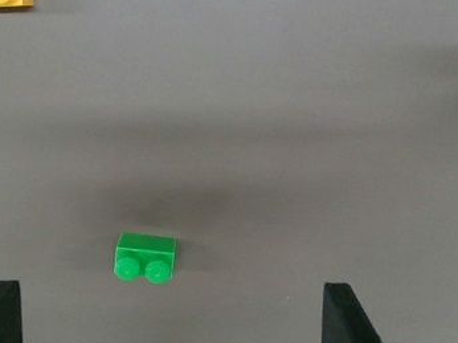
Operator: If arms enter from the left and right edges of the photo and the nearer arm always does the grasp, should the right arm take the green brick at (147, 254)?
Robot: No
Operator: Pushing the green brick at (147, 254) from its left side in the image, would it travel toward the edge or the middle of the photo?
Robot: The middle
